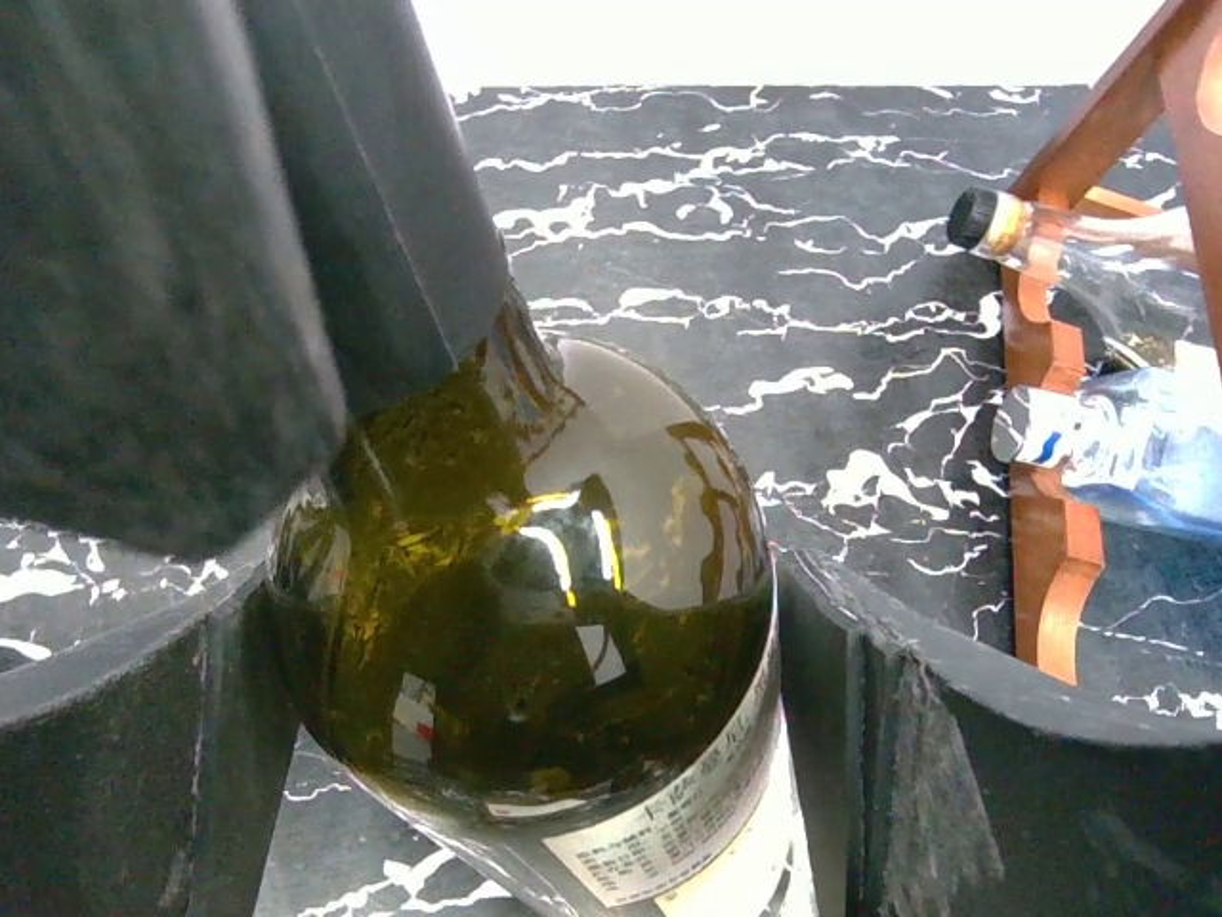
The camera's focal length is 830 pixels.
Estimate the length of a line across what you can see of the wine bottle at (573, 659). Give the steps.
Actual span ≈ 7.4 cm
Endpoints: (426, 830), (740, 467)
Apparent span = sqrt((740 - 426)^2 + (830 - 467)^2) = 480 px
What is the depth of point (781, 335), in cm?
39.6
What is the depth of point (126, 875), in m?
0.082
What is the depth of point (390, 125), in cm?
6.9
